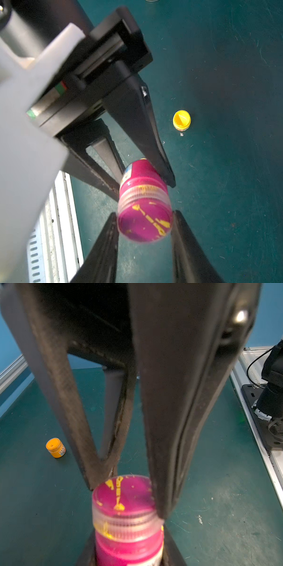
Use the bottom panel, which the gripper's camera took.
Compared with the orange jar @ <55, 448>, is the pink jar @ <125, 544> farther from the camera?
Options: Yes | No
No
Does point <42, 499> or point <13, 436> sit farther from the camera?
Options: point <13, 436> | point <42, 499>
point <13, 436>
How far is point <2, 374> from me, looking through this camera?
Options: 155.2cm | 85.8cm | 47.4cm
47.4cm
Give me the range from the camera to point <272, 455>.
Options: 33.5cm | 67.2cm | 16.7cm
33.5cm
